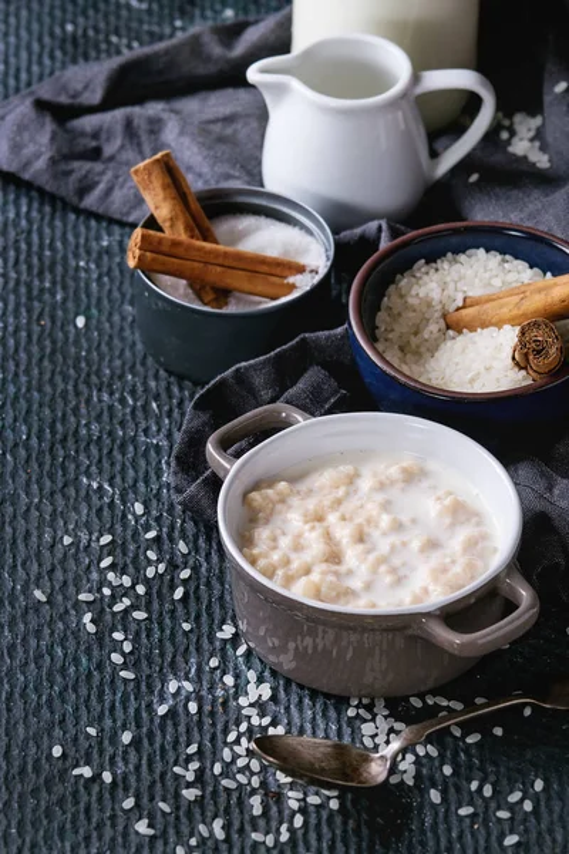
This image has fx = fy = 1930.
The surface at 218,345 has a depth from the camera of 810 mm.
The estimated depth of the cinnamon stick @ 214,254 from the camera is 816 mm.
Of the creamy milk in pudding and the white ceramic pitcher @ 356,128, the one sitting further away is the white ceramic pitcher.
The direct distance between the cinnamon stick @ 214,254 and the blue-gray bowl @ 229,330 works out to 36 mm.
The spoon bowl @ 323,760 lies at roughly 683 mm from the camera.
